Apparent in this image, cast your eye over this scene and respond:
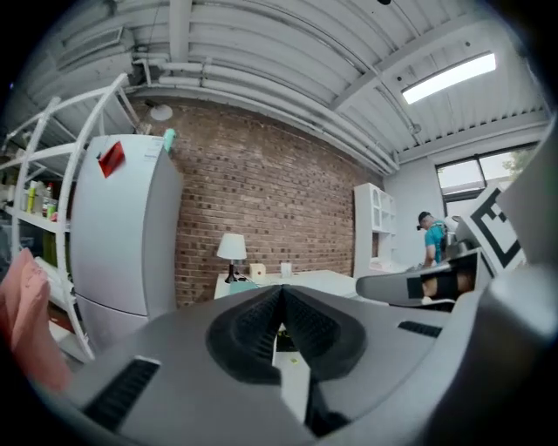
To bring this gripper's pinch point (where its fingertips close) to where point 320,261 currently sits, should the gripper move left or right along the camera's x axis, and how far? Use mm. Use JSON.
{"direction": "right", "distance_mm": 466}

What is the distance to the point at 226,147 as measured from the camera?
42.96 inches

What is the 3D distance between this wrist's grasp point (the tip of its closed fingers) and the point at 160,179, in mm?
753

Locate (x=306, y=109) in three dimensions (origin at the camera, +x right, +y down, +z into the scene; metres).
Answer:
(0.308, -1.305, 1.227)

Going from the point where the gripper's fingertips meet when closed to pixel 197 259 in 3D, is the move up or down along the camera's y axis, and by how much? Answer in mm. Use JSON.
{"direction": "down", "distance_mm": 251}

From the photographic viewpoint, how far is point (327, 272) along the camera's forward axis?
134.1cm

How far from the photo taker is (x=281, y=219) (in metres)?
1.289

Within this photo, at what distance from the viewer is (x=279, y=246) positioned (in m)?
1.263

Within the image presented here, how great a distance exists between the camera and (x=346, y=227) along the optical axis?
5.541ft

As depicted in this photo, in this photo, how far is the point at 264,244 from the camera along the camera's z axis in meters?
1.202

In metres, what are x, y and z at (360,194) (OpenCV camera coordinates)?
(1.132, -0.384, 1.655)

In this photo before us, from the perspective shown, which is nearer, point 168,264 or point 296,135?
point 168,264

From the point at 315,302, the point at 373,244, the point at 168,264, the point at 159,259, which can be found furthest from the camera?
the point at 373,244

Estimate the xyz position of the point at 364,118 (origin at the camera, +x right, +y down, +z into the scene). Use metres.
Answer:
(1.246, -1.530, 1.445)

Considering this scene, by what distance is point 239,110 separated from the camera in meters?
1.153

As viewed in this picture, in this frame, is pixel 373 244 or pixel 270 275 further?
pixel 373 244

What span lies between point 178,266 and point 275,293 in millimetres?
1173

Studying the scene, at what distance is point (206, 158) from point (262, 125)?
0.736 m

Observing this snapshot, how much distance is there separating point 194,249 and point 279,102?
1.617m

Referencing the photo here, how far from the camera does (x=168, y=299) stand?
0.661 metres

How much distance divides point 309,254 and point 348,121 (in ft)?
6.603

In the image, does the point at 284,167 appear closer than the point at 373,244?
Yes

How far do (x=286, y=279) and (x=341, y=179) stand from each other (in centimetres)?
151.8

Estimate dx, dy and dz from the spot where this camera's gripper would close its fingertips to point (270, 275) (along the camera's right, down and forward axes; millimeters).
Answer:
(-89, 428, 1014)

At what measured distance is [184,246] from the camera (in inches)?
36.00

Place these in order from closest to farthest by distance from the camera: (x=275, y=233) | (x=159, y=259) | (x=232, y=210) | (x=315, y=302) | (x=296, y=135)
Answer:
(x=315, y=302), (x=159, y=259), (x=232, y=210), (x=275, y=233), (x=296, y=135)

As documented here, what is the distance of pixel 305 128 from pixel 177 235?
6.045 feet
